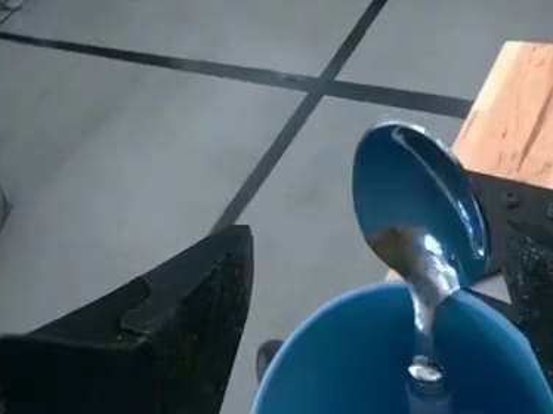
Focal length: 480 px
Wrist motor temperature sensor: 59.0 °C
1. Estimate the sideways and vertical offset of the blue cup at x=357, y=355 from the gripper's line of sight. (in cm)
Left: 0.5 centimetres, then down: 5.2 centimetres.
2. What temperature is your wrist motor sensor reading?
59.0 °C
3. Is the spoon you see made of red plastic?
No, the spoon is shiny, silver-coloured metal.
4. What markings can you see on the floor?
The grey floor has dark lines that cross each other.
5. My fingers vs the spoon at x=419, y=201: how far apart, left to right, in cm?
Right: 1.0 centimetres.
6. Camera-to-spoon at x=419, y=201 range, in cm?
12.0 centimetres.
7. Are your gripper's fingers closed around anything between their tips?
No, there is nothing gripped between the tips of the dark fingers.
